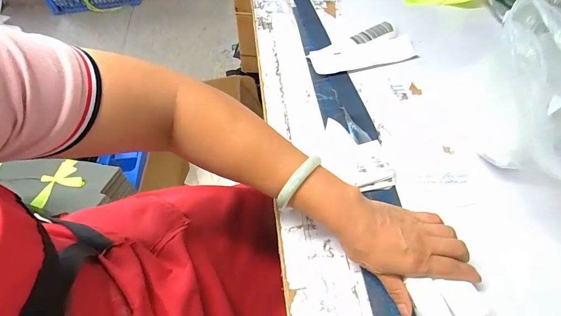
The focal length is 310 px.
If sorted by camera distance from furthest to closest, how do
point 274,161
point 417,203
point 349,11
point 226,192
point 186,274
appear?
1. point 349,11
2. point 226,192
3. point 417,203
4. point 186,274
5. point 274,161

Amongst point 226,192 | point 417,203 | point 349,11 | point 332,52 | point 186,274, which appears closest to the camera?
point 186,274

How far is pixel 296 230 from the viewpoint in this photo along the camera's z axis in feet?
1.304

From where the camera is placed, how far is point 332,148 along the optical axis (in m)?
0.449

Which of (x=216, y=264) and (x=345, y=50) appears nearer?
(x=216, y=264)

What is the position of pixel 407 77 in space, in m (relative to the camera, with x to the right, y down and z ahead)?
(0.227, -0.143, 0.549)

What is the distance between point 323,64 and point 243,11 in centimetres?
57.0

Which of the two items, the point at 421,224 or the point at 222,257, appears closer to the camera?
the point at 421,224

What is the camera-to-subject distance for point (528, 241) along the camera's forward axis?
0.375 m

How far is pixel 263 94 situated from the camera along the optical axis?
556 mm

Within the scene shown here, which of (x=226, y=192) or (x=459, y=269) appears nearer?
(x=459, y=269)

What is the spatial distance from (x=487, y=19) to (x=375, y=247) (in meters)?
0.561

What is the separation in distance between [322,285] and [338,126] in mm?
222

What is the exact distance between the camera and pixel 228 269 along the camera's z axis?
1.439 ft

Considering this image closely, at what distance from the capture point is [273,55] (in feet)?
2.025

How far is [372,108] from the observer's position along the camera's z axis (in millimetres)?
519

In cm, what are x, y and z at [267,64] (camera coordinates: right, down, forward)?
(-2.5, -18.2, 59.8)

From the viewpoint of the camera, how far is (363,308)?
34.1cm

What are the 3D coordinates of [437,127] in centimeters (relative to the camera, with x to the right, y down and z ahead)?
(24.5, -4.8, 48.2)

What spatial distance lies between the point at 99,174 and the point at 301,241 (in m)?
0.839

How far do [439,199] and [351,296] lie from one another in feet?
0.599

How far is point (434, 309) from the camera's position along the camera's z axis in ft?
1.031

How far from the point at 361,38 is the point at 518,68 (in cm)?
32.5
